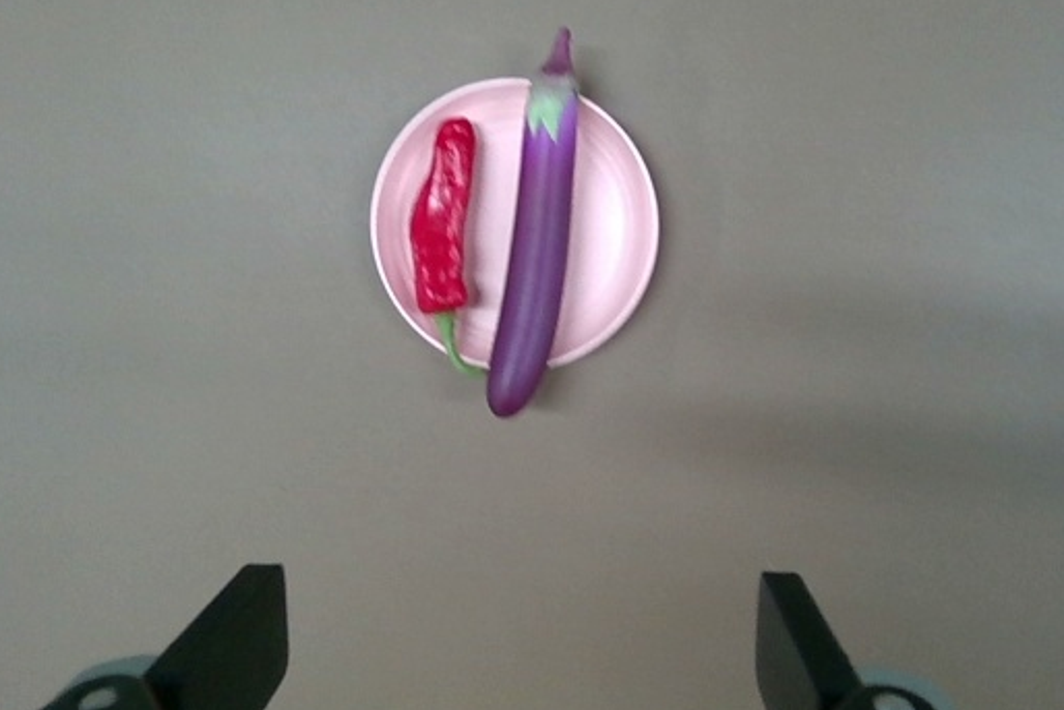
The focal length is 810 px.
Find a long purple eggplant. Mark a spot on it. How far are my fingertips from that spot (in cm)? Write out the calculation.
Where the fingertips would meet: pixel (523, 618), depth ≈ 16.4 cm
Long purple eggplant: pixel (541, 224), depth ≈ 51.7 cm
Forward = object depth - fingertip depth = 51.7 - 16.4 = 35.3 cm
Right of the fingertips ≈ -1.1 cm
Down from the fingertips ≈ -12.1 cm
Distance = √(forward² + right² + down²) = √(35.3² + (-1.1)² + (-12.1)²) = 37.3 cm
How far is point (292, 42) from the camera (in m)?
0.579
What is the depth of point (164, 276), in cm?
60.4
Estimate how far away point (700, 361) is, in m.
0.573
